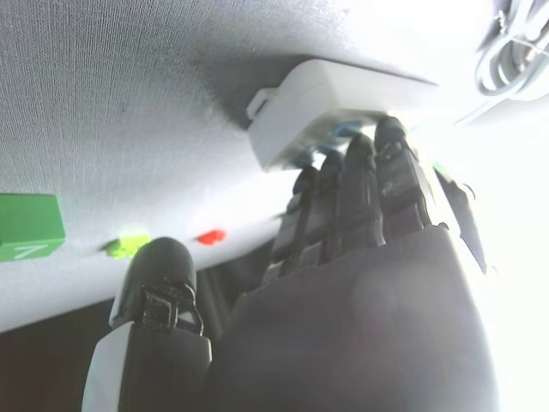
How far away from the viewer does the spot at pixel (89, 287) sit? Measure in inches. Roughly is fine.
About 16 in.

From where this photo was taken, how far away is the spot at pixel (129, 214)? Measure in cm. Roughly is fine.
About 22 cm.

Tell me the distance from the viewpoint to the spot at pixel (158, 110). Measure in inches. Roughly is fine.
About 5 in.

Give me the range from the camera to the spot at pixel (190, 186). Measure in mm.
About 214 mm.

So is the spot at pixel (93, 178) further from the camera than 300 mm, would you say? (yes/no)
No.

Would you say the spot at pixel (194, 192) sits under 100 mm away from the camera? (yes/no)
No.

